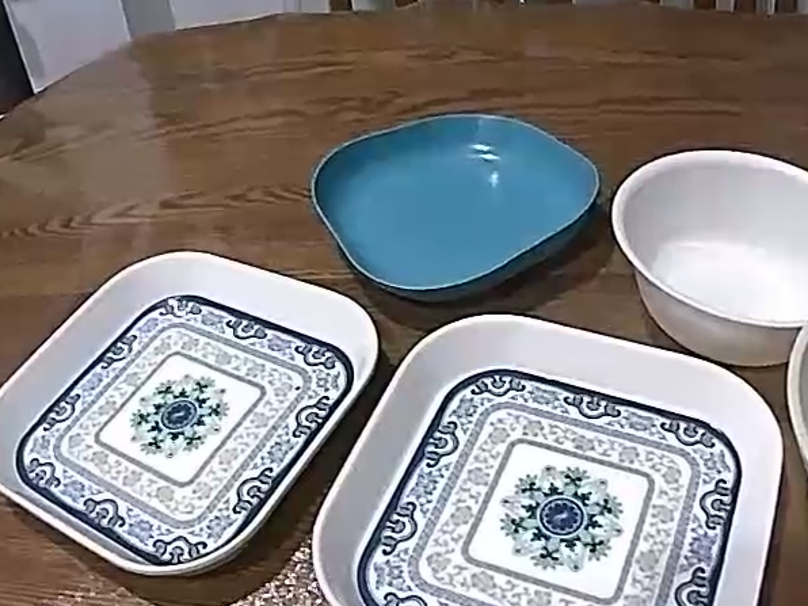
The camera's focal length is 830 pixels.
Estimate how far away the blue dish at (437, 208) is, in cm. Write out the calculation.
Real span ≈ 13.1 cm
Edge pixels: (336, 242), (589, 161)
Span in the image = sqrt((589 - 336)^2 + (242 - 161)^2) = 266 px
Distance from the camera = focal length * real span / span in the image = 830 * 13.1 / 266 = 40.9 cm
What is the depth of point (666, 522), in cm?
29.1
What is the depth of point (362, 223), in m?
0.40
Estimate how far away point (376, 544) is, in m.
0.29
